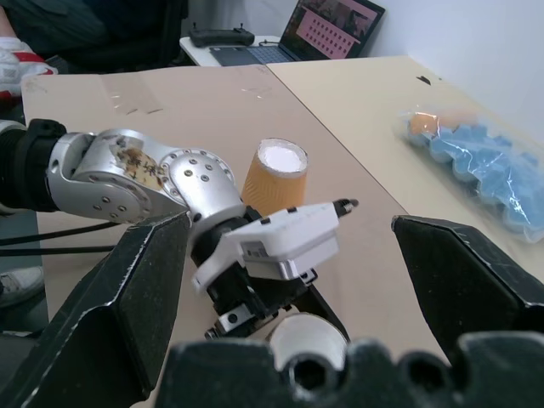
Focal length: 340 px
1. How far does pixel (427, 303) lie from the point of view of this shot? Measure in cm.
8.5 cm
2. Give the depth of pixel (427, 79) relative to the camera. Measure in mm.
754 mm
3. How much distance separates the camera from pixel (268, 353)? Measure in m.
0.050 m
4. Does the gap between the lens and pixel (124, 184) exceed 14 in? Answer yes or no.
no
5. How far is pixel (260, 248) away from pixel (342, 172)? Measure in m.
0.317 m
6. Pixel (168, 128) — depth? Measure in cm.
44.8 cm
